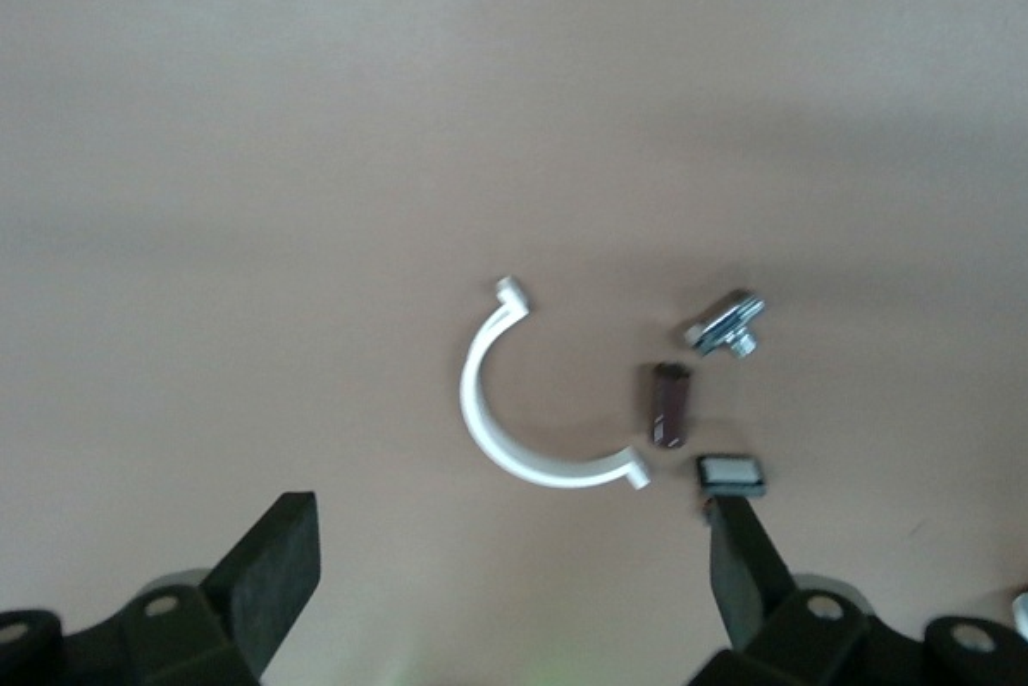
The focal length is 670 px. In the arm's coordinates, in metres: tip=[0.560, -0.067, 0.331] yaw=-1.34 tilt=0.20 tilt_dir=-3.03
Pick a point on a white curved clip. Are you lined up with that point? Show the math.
White curved clip: at (484, 428)
Going straight down, the gripper lands at: (551, 234)
Error right in the image ~ -0.056 m
Error up in the image ~ -0.150 m
Image right, in the arm's axes = (cos(yaw), sin(yaw)) = (cos(-1.34), sin(-1.34)) = (0.229, -0.973)
Image up, in the arm's axes = (-sin(yaw), cos(yaw)) = (0.973, 0.229)
Move = error right * image right + error up * image up = -0.056 * (0.229, -0.973) + (-0.150) * (0.973, 0.229) = (-0.159, 0.020) m
Target = tip + move = (0.560, -0.067) + (-0.159, 0.020) = (0.401, -0.047) m
Distance to move = sqrt((-0.159)**2 + 0.020**2) = 0.160 m
Lined up (within 0.02 m)? 0.160 >= 0.02, so no
